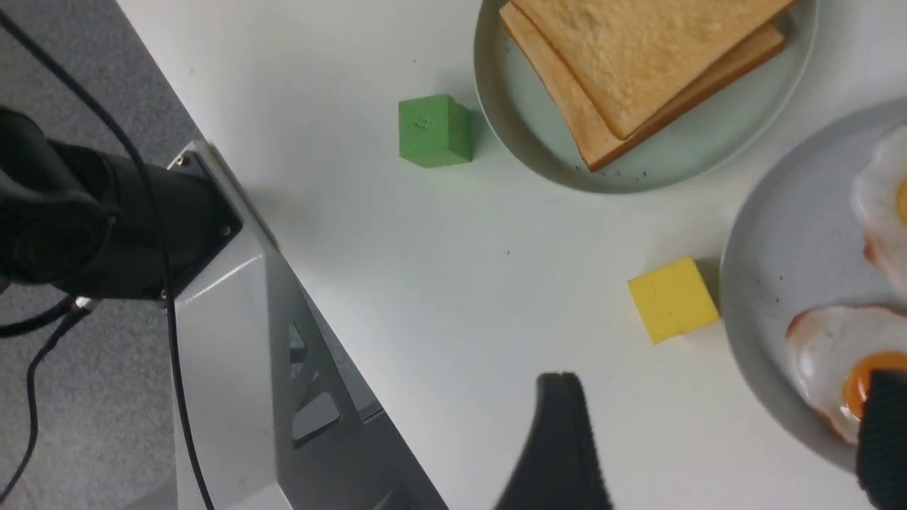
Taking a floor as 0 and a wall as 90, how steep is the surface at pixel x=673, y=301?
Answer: 1 deg.
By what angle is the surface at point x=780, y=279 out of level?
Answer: 1 deg.
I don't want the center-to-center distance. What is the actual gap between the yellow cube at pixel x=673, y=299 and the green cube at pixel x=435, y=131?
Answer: 13.0cm.
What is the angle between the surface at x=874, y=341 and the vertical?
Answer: 88 deg.
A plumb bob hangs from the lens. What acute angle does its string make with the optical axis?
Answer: 25 deg.
